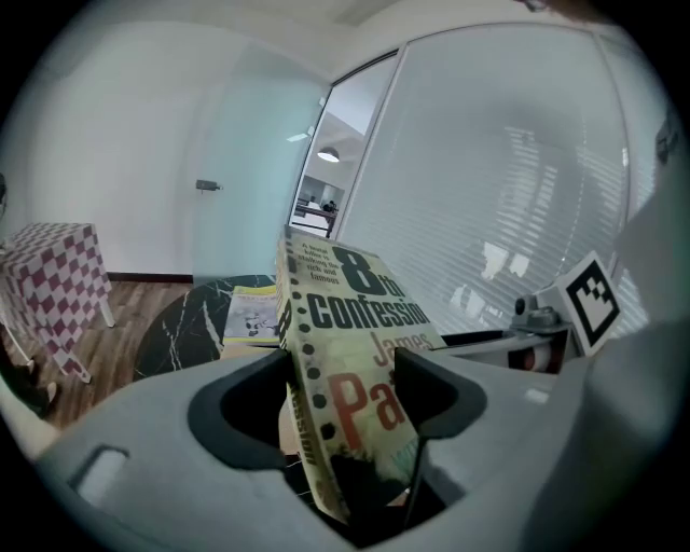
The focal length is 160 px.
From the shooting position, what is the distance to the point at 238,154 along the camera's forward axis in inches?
40.40

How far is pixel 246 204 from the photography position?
4.181ft

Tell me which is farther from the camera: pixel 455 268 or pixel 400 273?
pixel 400 273

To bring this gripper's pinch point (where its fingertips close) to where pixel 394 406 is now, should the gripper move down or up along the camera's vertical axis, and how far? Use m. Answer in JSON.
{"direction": "down", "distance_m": 0.023}

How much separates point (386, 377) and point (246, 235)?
1.71 metres

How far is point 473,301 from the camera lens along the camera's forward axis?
1.345ft

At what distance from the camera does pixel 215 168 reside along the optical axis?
97.3cm

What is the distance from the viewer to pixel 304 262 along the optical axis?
122mm

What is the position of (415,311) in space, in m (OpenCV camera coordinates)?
(0.067, 0.036, 0.148)

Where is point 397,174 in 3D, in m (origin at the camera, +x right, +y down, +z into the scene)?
(0.207, -0.403, 0.583)

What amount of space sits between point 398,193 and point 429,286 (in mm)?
376

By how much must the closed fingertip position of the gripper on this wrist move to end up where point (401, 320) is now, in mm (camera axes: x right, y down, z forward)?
(39, -14, 20)

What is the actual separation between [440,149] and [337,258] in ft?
1.99

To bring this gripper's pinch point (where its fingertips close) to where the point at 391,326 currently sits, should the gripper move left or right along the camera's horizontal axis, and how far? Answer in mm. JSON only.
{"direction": "right", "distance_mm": 27}

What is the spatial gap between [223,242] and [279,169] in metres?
0.85

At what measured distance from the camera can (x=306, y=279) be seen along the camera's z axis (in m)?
0.11

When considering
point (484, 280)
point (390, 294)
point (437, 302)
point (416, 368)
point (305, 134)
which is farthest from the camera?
point (305, 134)

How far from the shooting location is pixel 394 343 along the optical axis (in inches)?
4.29

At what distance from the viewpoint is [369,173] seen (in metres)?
0.70

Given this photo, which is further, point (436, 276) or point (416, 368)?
point (436, 276)

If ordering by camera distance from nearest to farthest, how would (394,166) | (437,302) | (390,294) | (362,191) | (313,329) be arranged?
1. (313,329)
2. (390,294)
3. (437,302)
4. (394,166)
5. (362,191)

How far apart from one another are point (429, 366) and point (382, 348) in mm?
44

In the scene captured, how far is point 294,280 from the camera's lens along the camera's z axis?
0.354 ft

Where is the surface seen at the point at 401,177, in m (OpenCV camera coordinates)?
(0.218, -0.381, 0.569)

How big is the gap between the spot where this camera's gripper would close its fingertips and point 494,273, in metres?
0.48

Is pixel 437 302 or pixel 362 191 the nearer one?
pixel 437 302
